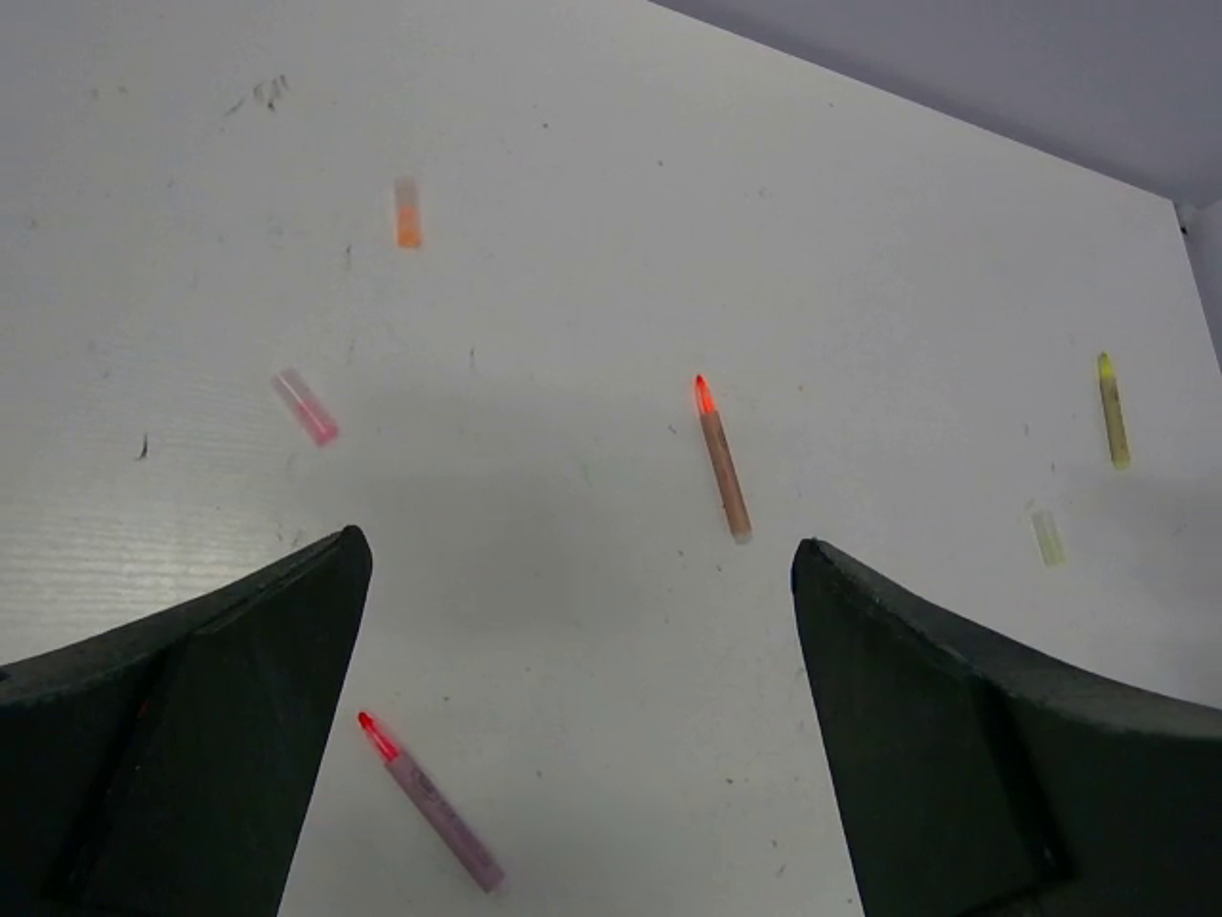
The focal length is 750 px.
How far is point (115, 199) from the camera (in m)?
0.37
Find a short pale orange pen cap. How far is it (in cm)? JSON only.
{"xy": [409, 237], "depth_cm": 42.3}
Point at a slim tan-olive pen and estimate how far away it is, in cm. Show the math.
Location: (711, 421)
Edges: (697, 375), (744, 540)
Span in the image = √((744 − 697)² + (540 − 375)²) = 172 px
Physical span ≈ 10.7 cm
Depth = focal length × physical span ÷ span in the image = 750 × 10.7 ÷ 172 = 46.7 cm
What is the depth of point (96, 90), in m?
0.38
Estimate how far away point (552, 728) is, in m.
0.38
